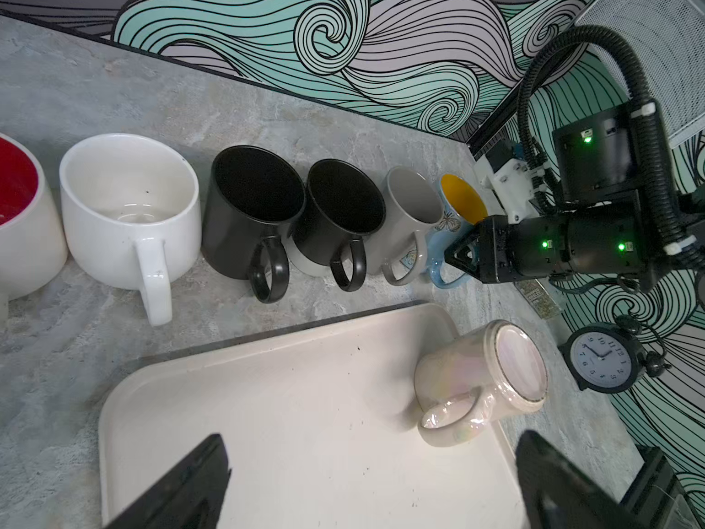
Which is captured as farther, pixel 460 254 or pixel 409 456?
pixel 460 254

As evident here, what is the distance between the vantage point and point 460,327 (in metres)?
0.45

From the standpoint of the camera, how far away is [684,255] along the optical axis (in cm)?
20.4

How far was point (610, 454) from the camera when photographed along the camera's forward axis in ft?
1.53

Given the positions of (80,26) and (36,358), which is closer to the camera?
(36,358)

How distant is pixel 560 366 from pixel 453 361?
0.34 metres

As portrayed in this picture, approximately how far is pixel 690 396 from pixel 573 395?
229 millimetres

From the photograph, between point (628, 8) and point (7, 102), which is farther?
point (628, 8)

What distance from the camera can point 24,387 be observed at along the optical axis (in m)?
0.22

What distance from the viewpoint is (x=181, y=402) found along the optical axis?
25.1cm

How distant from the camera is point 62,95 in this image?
0.34 metres

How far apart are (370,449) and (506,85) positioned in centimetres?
77.0

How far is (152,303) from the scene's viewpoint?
0.23 metres

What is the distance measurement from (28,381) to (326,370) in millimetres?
219

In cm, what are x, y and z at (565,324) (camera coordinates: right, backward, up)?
(42.6, -58.7, -11.2)

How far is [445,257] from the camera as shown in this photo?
1.274 ft

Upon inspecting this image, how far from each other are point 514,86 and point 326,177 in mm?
638

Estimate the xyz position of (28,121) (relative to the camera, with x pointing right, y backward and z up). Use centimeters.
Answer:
(-30.0, -30.7, 12.4)

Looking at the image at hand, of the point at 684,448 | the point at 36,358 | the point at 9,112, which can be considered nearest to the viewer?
the point at 36,358

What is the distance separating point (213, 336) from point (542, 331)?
54.1cm

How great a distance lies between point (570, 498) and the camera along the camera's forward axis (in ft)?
0.21

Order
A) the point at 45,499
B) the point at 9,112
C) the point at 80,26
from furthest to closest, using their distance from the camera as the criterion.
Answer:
the point at 80,26 → the point at 9,112 → the point at 45,499

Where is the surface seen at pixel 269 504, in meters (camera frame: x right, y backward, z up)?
(-0.065, -0.245, -0.177)
